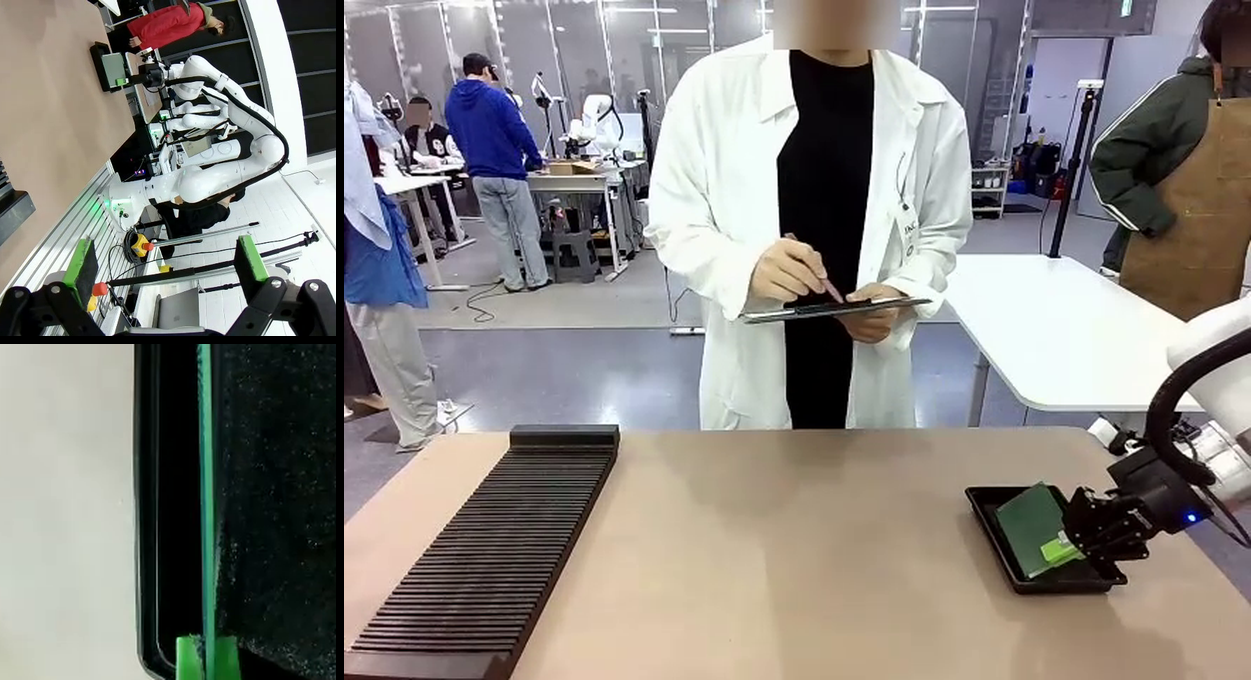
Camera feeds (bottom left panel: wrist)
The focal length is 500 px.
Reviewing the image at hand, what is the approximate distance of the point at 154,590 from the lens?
0.637 feet

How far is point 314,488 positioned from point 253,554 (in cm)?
3.5

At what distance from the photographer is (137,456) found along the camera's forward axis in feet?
0.588

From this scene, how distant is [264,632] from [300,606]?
0.021 metres

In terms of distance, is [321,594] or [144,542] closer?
[321,594]

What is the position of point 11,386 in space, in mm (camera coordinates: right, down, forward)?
(-108, -87, 324)

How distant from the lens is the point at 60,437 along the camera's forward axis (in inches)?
11.16

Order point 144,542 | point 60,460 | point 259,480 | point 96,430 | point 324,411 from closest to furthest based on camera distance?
point 324,411 < point 259,480 < point 144,542 < point 96,430 < point 60,460

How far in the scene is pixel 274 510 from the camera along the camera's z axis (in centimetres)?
16.4

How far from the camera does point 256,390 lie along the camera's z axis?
6.39 inches

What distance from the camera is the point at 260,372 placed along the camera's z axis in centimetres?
16.0

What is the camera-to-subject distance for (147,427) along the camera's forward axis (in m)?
0.176

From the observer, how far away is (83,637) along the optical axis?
0.987 ft

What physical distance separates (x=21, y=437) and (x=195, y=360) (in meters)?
0.183

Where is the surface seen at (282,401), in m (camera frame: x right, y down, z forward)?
(0.037, -0.036, 0.155)

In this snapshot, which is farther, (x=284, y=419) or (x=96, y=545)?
(x=96, y=545)

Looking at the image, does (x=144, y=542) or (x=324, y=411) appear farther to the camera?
(x=144, y=542)

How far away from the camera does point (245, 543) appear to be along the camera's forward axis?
175mm

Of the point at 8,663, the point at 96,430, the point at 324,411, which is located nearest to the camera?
the point at 324,411

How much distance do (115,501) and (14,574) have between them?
153 mm

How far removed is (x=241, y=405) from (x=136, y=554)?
2.74 inches

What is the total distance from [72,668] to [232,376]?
0.760 ft

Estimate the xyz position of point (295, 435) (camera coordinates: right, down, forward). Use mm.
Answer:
(41, -25, 154)
